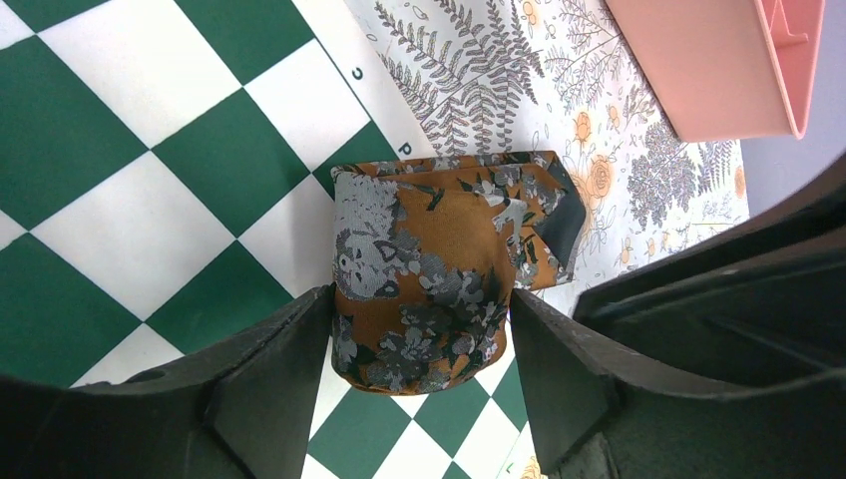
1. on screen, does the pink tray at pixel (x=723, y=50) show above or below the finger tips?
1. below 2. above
2.
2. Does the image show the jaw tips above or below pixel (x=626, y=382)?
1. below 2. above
2.
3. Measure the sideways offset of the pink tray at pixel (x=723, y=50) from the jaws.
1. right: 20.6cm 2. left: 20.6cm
1.
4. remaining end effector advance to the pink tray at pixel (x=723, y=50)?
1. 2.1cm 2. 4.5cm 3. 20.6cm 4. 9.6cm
3.
